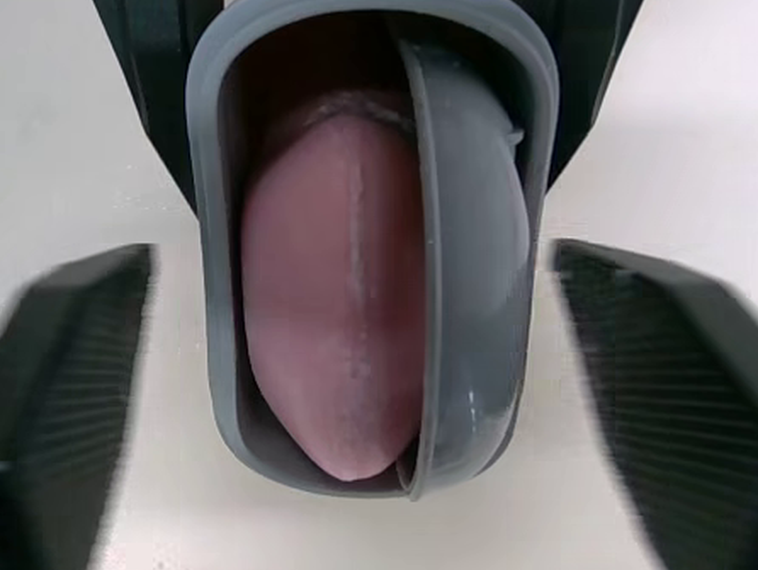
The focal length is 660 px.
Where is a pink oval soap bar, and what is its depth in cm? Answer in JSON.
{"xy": [316, 303], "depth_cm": 7.1}
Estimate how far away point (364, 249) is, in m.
0.070
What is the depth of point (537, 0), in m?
0.087
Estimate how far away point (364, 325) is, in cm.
6.9
